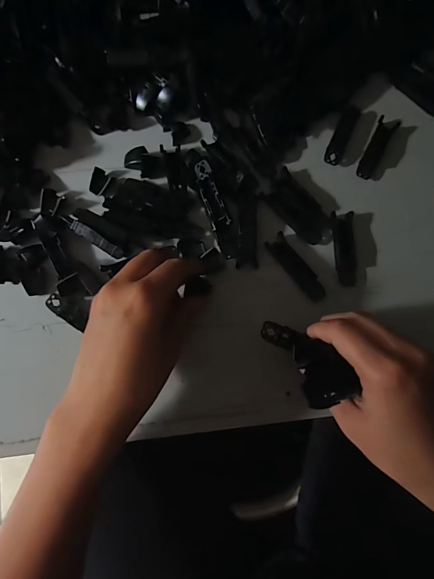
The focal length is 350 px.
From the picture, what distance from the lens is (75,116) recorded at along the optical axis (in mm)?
317

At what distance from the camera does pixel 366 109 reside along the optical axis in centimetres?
34.4

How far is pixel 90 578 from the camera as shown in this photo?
14.34 inches

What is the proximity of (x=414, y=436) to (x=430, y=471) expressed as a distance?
0.023 meters

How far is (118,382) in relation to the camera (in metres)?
0.207

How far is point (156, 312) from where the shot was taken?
217 millimetres

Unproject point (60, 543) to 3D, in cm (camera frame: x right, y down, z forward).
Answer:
(-8.7, 14.1, 19.7)

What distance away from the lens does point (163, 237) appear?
0.303m

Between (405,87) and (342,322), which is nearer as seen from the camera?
(342,322)

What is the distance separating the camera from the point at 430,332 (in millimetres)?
369

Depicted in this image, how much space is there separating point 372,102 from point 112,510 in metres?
0.487

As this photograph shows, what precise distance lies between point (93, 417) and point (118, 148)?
242mm

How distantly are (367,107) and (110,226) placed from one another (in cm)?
27.0

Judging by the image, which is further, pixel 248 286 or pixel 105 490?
pixel 105 490

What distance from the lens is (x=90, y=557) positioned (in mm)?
366

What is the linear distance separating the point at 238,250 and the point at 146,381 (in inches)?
5.41

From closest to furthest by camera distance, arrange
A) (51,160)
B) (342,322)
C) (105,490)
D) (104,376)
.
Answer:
(104,376)
(342,322)
(51,160)
(105,490)

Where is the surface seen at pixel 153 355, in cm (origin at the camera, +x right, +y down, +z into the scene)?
(-3.9, 4.0, 21.8)

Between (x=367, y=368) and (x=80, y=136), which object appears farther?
(x=80, y=136)

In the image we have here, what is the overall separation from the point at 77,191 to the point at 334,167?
23.6cm

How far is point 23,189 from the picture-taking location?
1.019 feet

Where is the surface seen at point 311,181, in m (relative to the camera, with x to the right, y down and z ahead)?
(0.086, -0.099, 0.326)

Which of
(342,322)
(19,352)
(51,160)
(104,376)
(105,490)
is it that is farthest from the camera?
(105,490)
